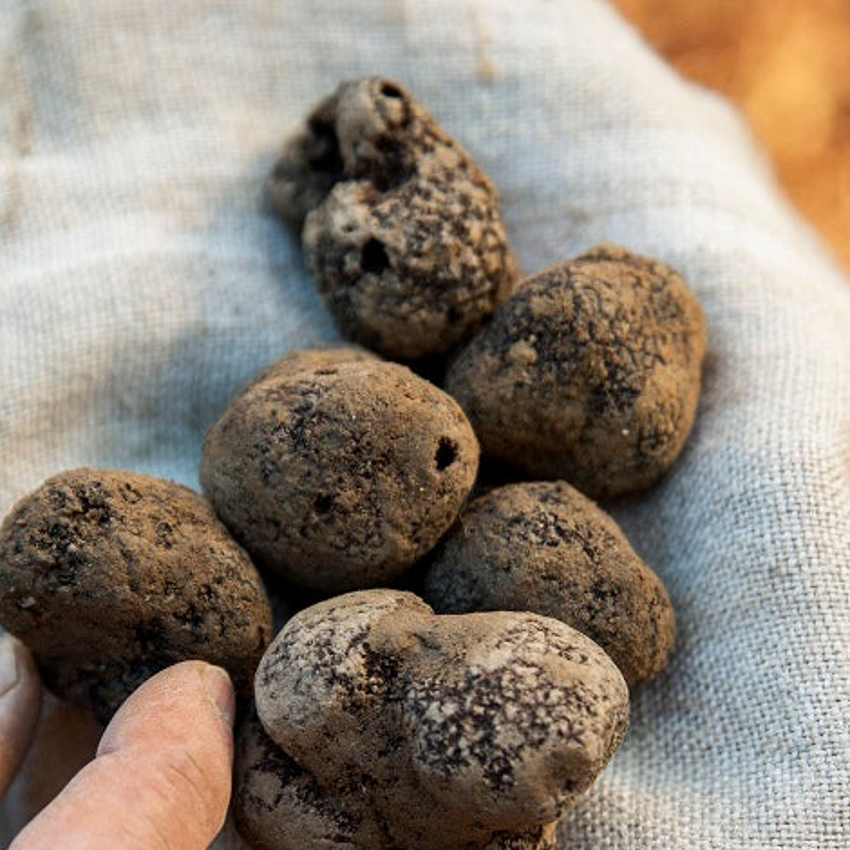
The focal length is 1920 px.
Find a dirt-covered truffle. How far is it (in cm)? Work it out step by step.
Pixel: (422, 738)
Edges: (237, 774), (628, 704)
Span in the image = √((628 − 237)² + (774 − 704)²) = 397 px
True span ≈ 5.0 cm
Depth = focal length × true span ÷ span in the image = 1920 × 5.0 ÷ 397 = 24.2 cm
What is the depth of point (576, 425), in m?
0.27
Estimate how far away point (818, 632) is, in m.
0.26
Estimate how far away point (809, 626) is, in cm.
26.4
